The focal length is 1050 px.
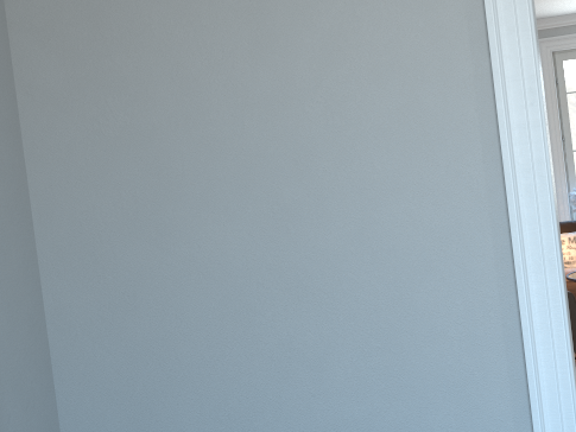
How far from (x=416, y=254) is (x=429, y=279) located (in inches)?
3.3

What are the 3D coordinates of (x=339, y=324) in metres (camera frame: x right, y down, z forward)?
(0.16, 0.33, 3.21)

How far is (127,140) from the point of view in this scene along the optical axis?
11.1 ft

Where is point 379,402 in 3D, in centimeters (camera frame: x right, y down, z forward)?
(28, 57, 319)

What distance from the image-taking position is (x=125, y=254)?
11.1ft

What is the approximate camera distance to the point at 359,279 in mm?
3188

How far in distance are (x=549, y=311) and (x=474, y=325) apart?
0.74 ft

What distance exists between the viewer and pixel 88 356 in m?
3.45

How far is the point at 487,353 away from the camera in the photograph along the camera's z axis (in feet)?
10.1

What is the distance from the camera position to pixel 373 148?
316cm

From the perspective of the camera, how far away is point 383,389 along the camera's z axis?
3.19 m

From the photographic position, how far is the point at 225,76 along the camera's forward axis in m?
3.27

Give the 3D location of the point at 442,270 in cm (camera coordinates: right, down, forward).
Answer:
(46, 16, 312)

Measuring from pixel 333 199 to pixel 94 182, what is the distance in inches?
31.0

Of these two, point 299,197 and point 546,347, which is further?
point 299,197

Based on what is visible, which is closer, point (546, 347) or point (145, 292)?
point (546, 347)

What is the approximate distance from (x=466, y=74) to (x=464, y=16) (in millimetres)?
169

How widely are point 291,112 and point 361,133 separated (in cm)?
23

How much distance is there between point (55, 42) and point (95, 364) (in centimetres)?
105

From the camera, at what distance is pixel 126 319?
11.2 ft

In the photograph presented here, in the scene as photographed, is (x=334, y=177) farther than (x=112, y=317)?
No
